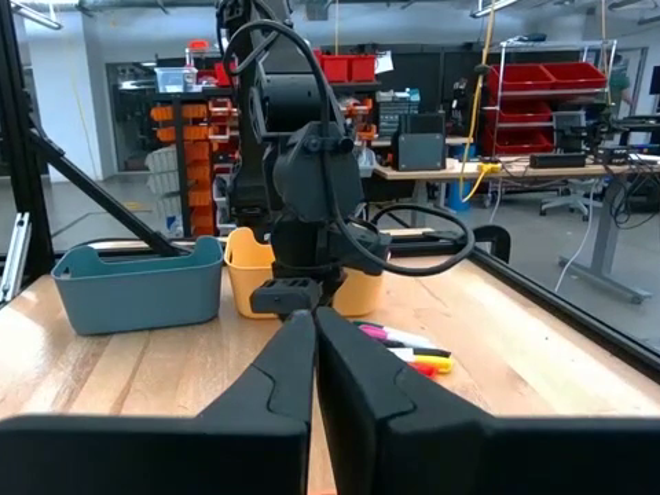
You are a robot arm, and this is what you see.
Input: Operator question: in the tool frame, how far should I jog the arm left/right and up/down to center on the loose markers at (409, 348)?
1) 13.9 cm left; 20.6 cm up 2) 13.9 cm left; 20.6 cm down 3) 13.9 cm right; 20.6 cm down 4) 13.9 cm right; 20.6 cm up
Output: 3) 13.9 cm right; 20.6 cm down
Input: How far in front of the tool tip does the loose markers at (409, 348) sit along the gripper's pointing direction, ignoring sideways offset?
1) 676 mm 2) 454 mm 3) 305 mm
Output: 3) 305 mm
